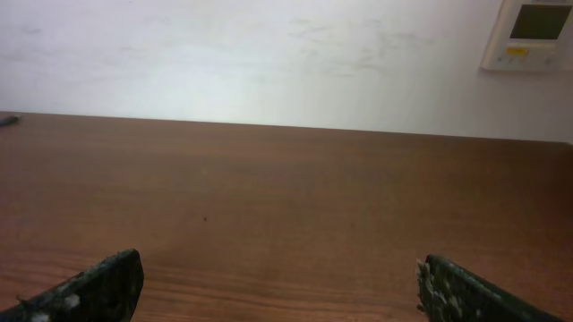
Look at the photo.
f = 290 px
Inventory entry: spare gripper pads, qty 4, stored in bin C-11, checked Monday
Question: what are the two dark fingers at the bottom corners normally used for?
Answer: They're used to grasp and hold objects.

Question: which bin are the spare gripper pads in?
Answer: The spare gripper pads are in bin C-11.

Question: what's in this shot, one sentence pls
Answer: A mostly bare brown wooden surface against a white wall, with a white device with a dark screen at top right and dark gripper fingers at the bottom corners.

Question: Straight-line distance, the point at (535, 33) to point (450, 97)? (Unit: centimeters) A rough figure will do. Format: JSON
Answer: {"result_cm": 16}

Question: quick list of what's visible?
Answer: Brown wooden surface, white wall, white device with a dark screen, two gripper fingers

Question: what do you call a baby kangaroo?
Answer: A joey

